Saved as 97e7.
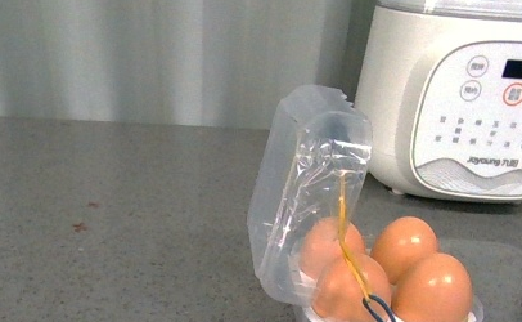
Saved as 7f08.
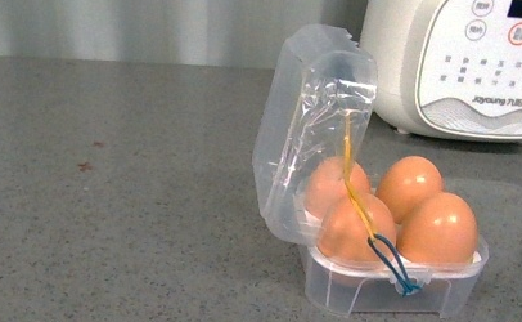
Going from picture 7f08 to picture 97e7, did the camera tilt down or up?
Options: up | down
up
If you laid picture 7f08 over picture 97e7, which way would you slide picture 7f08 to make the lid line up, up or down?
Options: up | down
down
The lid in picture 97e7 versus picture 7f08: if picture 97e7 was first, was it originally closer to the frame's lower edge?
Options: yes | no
yes
